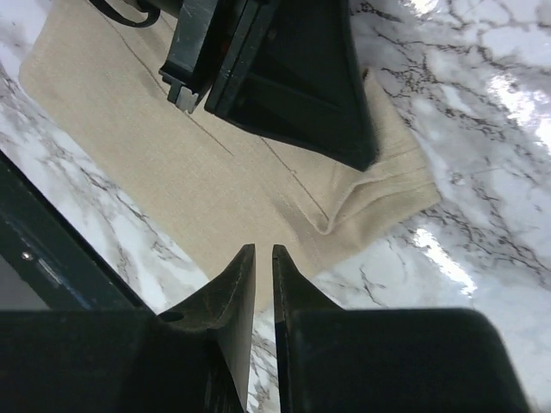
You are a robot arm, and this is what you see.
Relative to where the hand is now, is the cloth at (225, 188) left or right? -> Left.
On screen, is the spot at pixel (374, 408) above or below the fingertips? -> In the photo, the spot at pixel (374, 408) is below the fingertips.
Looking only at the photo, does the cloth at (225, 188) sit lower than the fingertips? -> No.
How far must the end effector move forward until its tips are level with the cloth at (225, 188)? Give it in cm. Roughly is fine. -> About 8 cm along the axis.
